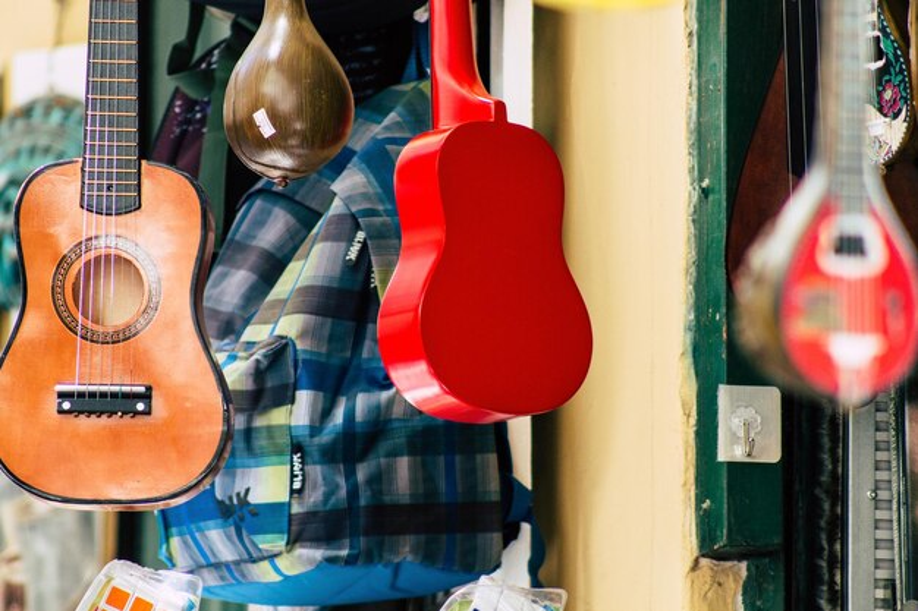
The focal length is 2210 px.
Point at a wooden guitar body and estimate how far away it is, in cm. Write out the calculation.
Location: (481, 277)
Opposite edges: (472, 122), (490, 421)
Size in pixels = √((490 - 472)² + (421 - 122)²) = 300 px
True size ≈ 22.9 cm
Depth = focal length · true size / size in pixels = 2210 · 22.9 / 300 = 168.7 cm
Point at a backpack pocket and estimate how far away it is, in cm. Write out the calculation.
Location: (245, 472)
Opposite edges: (210, 563), (283, 337)
Size in pixels = √((283 - 210)² + (563 - 337)²) = 237 px
True size ≈ 21.8 cm
Depth = focal length · true size / size in pixels = 2210 · 21.8 / 237 = 203.3 cm
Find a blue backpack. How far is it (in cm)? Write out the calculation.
Location: (335, 405)
Opposite edges: (343, 602), (361, 106)
Size in pixels = √((361 - 343)² + (602 - 106)²) = 496 px
True size ≈ 46.0 cm
Depth = focal length · true size / size in pixels = 2210 · 46.0 / 496 = 205.0 cm
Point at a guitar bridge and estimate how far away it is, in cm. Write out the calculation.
Location: (104, 399)
Opposite edges: (57, 399), (151, 400)
Size in pixels = √((151 - 57)² + (400 - 399)²) = 94 px
True size ≈ 7.3 cm
Depth = focal length · true size / size in pixels = 2210 · 7.3 / 94 = 171.6 cm
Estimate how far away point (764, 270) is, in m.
1.227
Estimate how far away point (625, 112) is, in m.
2.012
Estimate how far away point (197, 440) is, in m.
1.730
